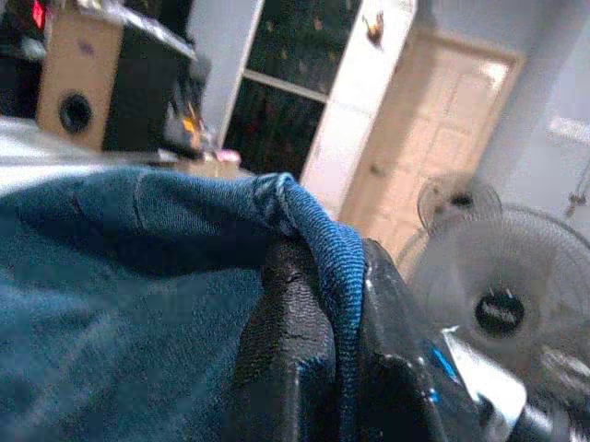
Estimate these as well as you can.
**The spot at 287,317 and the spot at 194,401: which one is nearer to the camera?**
Closer: the spot at 287,317

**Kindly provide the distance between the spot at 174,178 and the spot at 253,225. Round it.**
Estimated: 4 centimeters.

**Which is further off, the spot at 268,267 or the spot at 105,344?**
My answer is the spot at 105,344.

